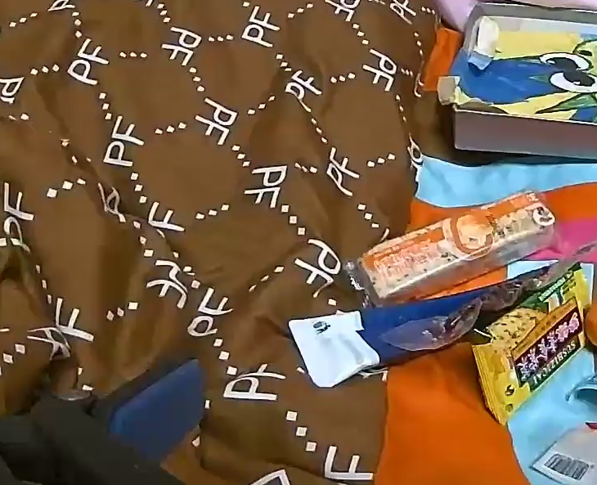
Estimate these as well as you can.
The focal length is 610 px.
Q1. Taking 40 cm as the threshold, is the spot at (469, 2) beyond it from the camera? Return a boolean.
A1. True

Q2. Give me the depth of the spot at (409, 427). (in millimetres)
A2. The spot at (409, 427) sits about 289 mm away.

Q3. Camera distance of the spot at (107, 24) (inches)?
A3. Its depth is about 17.1 in.

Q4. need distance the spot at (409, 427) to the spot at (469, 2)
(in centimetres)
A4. ~49.8 cm

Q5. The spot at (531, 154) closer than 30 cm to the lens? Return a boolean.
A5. False

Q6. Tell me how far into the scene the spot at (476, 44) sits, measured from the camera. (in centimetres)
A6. About 58.0 cm from the camera.

